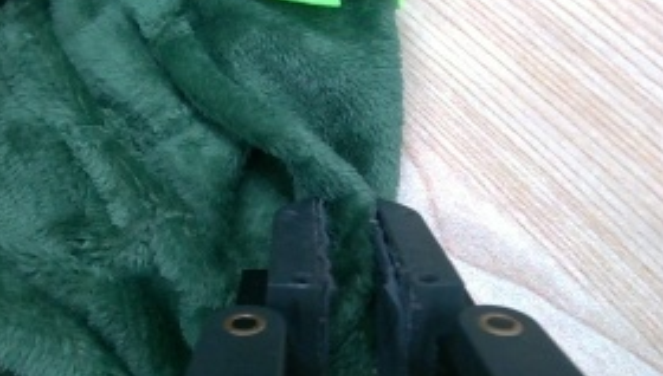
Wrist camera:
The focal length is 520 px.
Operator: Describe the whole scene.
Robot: A black two-fingered gripper is at a fold of soft, dark green fabric. The fabric lies crumpled on a pale surface with a wood-grain pattern, and a bit of bright green shows at the top edge.
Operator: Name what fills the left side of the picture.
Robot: It is a fuzzy, crumpled piece of green fabric.
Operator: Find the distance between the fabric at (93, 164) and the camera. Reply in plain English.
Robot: The fabric at (93, 164) is at a depth of 3.8 inches.
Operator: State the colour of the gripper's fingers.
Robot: The gripper's fingers are black.
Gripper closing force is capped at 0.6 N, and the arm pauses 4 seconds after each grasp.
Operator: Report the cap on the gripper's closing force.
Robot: 0.6 N
